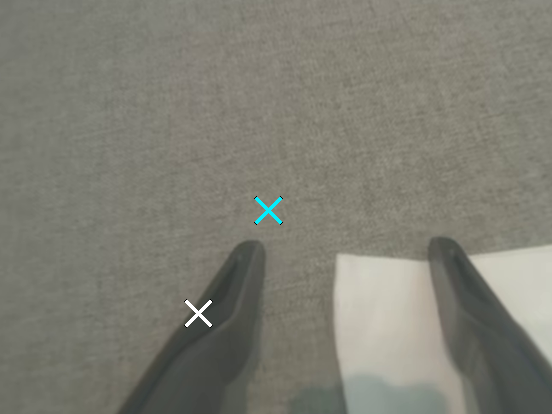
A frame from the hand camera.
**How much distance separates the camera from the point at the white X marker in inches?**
3.3 inches.

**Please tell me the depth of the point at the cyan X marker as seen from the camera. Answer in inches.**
4.2 inches.

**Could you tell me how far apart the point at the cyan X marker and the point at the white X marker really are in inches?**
1.3 inches.

